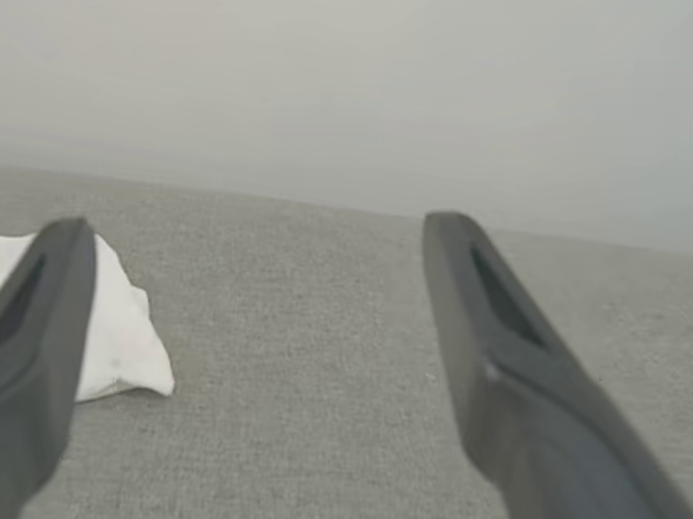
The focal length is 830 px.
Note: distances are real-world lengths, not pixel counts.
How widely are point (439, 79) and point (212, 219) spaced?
0.237 meters

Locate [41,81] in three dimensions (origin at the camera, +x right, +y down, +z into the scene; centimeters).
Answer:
(-20.6, -11.8, 53.4)

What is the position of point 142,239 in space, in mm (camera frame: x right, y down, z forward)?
(-96, -9, 386)

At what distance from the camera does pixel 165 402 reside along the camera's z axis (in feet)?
1.006

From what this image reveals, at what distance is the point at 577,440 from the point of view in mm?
74

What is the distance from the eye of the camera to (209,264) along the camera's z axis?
37.6cm

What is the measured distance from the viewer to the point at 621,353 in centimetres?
37.3

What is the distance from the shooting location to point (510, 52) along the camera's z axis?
570 mm

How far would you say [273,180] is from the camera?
1.978 feet

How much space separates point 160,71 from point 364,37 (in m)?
0.141

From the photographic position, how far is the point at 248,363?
328 mm

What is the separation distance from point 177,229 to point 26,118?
0.727ft

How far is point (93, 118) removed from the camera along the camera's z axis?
55.5cm

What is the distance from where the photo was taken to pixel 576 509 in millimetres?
70

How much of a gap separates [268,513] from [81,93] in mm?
360

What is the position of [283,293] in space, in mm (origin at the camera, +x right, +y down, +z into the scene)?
(-28, 14, 367)
